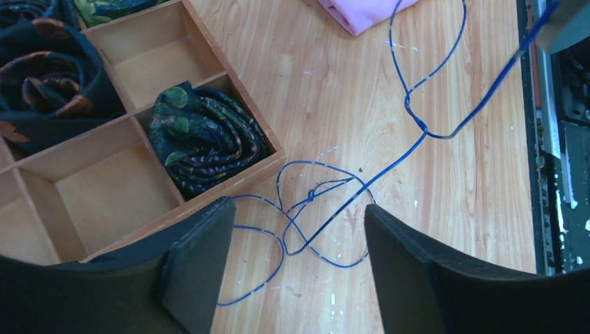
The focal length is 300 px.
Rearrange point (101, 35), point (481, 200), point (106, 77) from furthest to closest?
1. point (481, 200)
2. point (101, 35)
3. point (106, 77)

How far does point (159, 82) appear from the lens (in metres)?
0.289

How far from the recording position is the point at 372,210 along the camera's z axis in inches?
5.18

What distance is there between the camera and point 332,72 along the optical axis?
33.1cm

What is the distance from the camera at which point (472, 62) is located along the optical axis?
1.213 ft

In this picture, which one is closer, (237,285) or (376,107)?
(237,285)

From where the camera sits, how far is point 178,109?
0.215 m

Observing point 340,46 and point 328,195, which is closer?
point 328,195

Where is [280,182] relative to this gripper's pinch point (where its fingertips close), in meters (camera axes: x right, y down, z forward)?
(-0.018, -0.007, 0.137)

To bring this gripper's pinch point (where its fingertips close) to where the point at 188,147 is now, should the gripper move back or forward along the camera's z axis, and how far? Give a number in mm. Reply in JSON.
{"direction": "forward", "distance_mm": 71}

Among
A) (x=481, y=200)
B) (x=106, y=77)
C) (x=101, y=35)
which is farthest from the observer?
(x=481, y=200)

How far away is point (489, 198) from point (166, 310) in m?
0.343

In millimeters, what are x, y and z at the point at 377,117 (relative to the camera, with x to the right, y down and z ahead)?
(83, -57, 325)

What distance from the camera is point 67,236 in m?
0.224

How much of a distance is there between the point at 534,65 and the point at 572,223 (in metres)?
0.209

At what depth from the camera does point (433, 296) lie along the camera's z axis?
0.222 ft

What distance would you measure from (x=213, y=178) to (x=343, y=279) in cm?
14.7

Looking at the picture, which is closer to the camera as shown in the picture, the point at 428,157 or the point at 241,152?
the point at 241,152

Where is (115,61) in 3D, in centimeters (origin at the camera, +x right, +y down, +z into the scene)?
(-17.6, -10.3, 28.2)

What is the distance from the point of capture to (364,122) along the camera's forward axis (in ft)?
1.049

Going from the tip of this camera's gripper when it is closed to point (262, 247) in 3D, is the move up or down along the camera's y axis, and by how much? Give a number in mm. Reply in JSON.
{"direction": "down", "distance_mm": 50}

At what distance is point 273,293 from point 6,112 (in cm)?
22.5

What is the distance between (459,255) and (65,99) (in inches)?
10.88

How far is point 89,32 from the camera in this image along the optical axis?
0.795 feet

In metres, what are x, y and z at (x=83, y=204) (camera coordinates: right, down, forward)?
(-0.181, 0.028, 0.248)

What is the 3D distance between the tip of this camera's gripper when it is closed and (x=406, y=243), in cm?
6.6

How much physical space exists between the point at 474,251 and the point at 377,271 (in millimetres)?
241
